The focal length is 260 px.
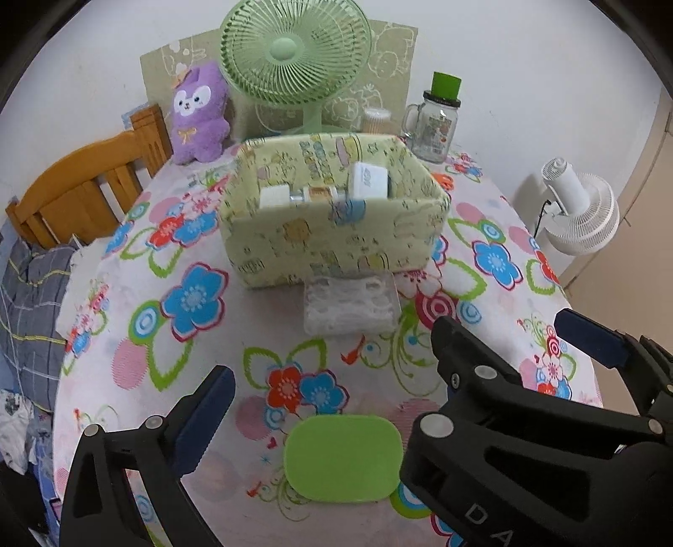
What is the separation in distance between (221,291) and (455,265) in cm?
26.8

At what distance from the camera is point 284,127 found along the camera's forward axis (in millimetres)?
483

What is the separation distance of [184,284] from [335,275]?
0.570ft

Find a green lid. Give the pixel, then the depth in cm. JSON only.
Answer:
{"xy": [446, 86], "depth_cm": 31.1}

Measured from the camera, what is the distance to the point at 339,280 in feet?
0.81

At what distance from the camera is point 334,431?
0.588 ft

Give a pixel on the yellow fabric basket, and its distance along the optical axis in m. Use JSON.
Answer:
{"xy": [332, 248], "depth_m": 0.220}

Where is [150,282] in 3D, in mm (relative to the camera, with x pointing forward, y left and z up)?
(257, 233, 15)

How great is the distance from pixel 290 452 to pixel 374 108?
0.58 metres

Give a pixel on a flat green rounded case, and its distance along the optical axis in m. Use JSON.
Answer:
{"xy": [343, 458], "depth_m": 0.167}

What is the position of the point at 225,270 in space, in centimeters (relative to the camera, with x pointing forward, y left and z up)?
(27.0, 12.8, 2.6)

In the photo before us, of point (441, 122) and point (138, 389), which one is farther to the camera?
point (441, 122)

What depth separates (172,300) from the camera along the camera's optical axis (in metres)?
0.24

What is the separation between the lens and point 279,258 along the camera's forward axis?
0.724 ft

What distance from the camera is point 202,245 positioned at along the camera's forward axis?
0.29 m

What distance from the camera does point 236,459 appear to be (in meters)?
0.17

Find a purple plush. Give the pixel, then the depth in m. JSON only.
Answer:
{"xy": [197, 113], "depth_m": 0.343}

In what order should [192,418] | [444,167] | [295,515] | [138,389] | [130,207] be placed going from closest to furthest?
[192,418]
[295,515]
[138,389]
[444,167]
[130,207]

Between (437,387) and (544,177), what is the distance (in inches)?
25.95

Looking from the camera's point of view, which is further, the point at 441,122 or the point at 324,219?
the point at 441,122

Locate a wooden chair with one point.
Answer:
(84,185)

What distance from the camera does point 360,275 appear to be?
0.828 feet

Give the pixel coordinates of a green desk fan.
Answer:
(294, 55)
